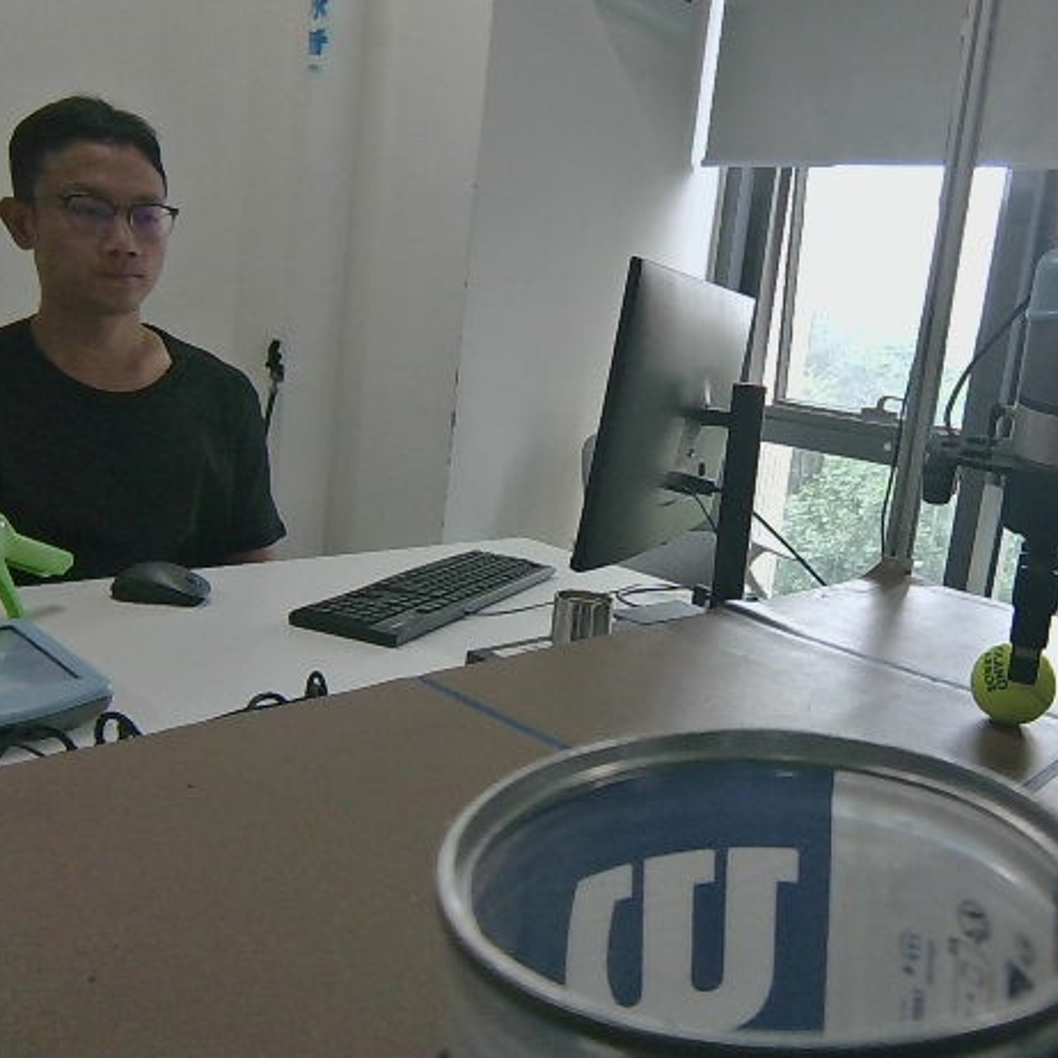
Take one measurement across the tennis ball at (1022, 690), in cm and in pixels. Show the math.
Actual span ≈ 6.5 cm
Edges: (972, 671), (1051, 701)
Span in pixels = √((1051 - 972)² + (701 - 671)²) = 85 px
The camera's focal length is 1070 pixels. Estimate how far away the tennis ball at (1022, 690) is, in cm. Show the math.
Depth = focal length · actual span / span in pixels = 1070 · 6.5 / 85 = 81.8 cm
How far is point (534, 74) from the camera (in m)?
2.460
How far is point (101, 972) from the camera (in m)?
0.426
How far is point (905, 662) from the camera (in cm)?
102.0
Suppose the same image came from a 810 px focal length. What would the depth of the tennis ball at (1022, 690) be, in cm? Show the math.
Depth = focal length · actual span / span in pixels = 810 · 6.5 / 85 = 61.9 cm
